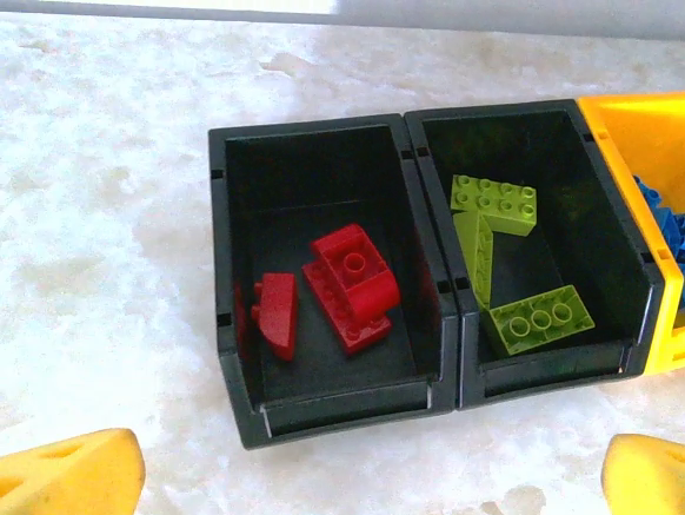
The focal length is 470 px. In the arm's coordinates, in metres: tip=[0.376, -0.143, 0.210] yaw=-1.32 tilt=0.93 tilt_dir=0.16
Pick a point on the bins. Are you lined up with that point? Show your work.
Bins: pixel (354, 405)
Going straight down, the gripper lands at: (331, 499)
Error right in the image: about 0.009 m
Error up in the image: about 0.045 m
Image right, in the arm's axes = (cos(yaw), sin(yaw)) = (cos(-1.32), sin(-1.32)) = (0.248, -0.969)
Image up, in the arm's axes = (-sin(yaw), cos(yaw)) = (0.969, 0.248)
Move = error right * image right + error up * image up = 0.009 * (0.248, -0.969) + 0.045 * (0.969, 0.248) = (0.046, 0.002) m
New position = tip + move = (0.376, -0.143) + (0.046, 0.002) = (0.422, -0.141) m
Length of the move = sqrt(0.046^2 + 0.002^2) = 0.046 m
Lined up (within 0.02 m)? 0.046 >= 0.02, so no
